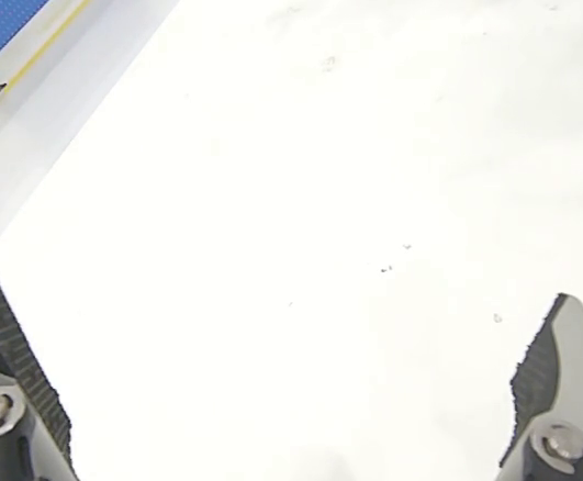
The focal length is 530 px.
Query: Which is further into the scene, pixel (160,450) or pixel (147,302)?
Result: Pixel (147,302).
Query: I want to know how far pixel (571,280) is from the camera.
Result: 11.2 inches.
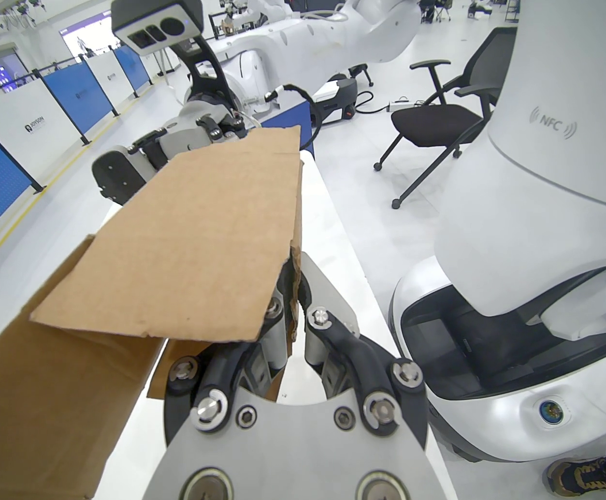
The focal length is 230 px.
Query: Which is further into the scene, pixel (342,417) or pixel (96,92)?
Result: Pixel (96,92).
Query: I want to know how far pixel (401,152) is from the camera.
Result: 74.5 inches.
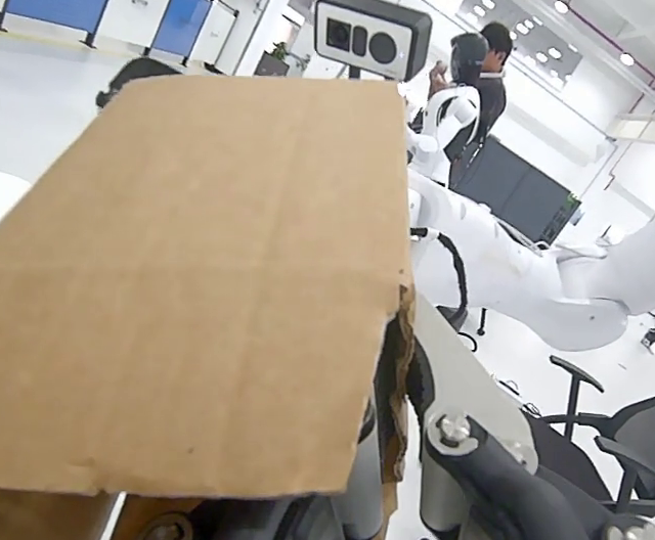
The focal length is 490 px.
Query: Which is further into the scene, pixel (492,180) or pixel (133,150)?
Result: Pixel (492,180).
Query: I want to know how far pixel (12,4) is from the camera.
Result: 162.6 inches.
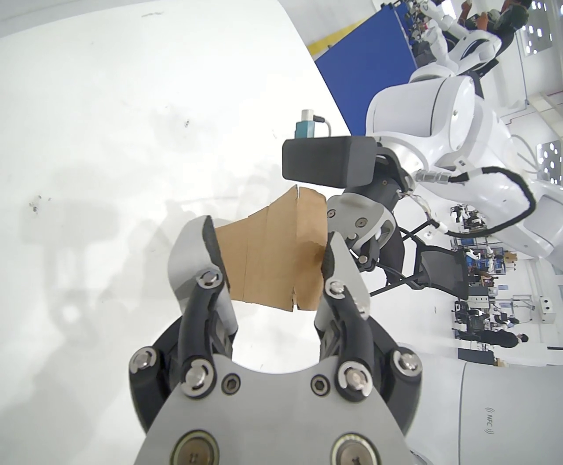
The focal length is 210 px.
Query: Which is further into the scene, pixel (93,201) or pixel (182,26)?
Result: Pixel (182,26).
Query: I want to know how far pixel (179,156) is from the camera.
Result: 9.7 inches.
